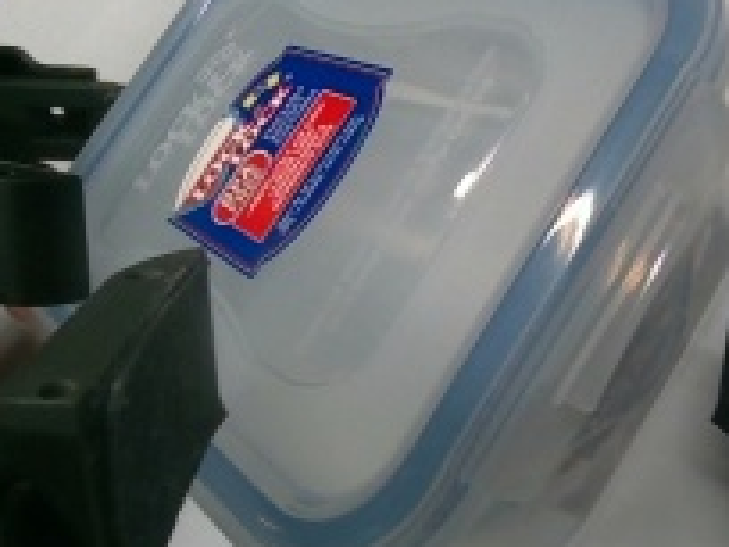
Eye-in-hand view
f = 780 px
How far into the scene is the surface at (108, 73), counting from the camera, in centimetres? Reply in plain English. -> The depth is 34.0 cm.
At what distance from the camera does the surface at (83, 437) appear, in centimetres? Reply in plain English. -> Close to 6.5 cm.
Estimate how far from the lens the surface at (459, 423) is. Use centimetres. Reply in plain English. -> Depth: 8.4 cm.
